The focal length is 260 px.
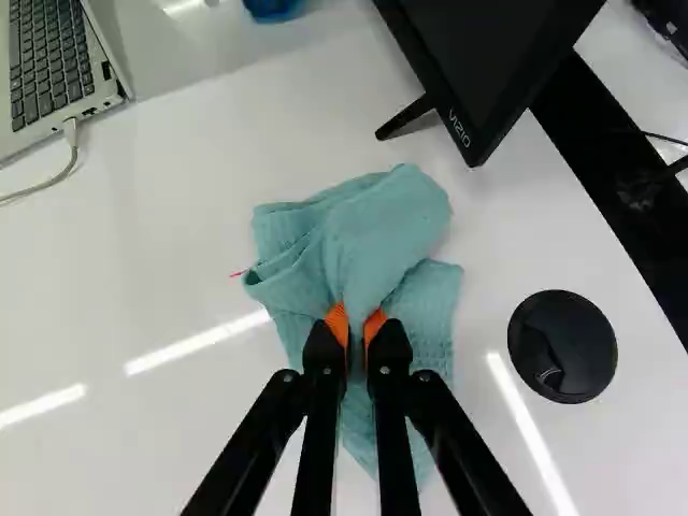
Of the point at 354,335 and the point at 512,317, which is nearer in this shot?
the point at 354,335

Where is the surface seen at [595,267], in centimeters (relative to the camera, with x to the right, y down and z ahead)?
(20.9, -0.1, 22.2)

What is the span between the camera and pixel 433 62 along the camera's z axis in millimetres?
196

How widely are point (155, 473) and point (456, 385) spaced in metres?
0.244

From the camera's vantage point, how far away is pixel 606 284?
0.218 m

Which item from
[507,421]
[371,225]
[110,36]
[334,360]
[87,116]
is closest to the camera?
[334,360]

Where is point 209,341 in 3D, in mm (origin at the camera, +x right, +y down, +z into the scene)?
(-122, 61, 215)

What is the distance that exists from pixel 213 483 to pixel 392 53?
0.372 meters

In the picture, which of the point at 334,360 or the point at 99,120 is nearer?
the point at 334,360

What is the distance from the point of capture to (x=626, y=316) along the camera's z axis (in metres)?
0.212

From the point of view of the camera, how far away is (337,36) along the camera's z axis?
0.936 feet

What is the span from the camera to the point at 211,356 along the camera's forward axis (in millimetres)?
212

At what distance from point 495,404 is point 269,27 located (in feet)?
1.466

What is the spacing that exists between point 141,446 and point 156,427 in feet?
0.060

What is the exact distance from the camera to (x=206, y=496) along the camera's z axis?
0.259ft

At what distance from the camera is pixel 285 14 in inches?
11.48

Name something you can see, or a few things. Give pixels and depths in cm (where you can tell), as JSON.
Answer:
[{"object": "round black desk insert", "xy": [561, 344], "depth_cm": 20.7}, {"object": "laptop", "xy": [54, 65]}, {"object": "towel", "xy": [376, 238], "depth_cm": 17.3}, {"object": "monitor", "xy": [495, 55], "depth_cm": 14.1}]

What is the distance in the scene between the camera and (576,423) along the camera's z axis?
0.195m
